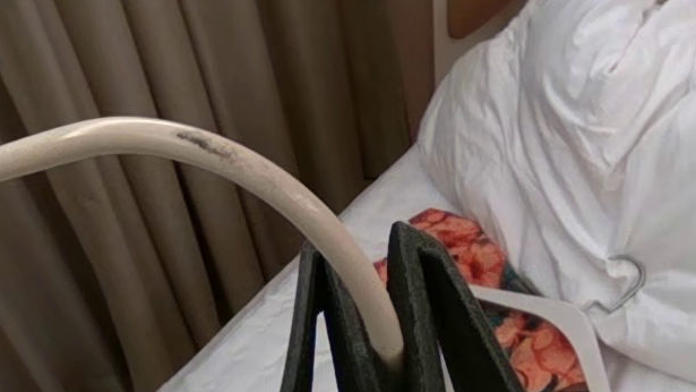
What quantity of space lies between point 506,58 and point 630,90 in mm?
336

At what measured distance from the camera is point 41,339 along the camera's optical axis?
5.728 feet

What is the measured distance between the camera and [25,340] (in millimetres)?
1671

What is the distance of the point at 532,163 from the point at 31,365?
127.0 cm

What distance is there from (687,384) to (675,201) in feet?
0.813

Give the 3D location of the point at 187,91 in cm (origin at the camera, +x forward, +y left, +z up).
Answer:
(177.2, 38.9, 24.8)

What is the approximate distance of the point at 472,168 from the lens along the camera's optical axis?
1.252m

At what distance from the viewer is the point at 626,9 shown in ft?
3.374

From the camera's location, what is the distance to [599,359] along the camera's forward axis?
0.949m

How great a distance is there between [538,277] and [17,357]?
129.3 centimetres

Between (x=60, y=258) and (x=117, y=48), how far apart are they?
1.742 ft

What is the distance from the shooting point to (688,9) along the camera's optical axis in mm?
1036

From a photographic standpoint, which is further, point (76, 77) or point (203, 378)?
point (76, 77)

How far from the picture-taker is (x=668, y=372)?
95.2cm

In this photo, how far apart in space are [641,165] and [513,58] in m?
0.376

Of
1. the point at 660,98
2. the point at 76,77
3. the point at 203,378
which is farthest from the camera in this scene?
the point at 76,77

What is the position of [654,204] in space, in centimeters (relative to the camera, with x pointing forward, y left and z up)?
(95.4, -39.4, -1.3)

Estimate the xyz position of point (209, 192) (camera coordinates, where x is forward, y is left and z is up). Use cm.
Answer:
(181.4, 34.6, 0.7)

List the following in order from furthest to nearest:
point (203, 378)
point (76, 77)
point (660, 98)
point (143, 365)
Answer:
1. point (143, 365)
2. point (76, 77)
3. point (203, 378)
4. point (660, 98)

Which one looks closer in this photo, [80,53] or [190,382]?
[190,382]

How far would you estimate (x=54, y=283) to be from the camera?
1.744 meters

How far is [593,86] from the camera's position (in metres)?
1.003

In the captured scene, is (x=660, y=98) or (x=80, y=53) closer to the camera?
(x=660, y=98)
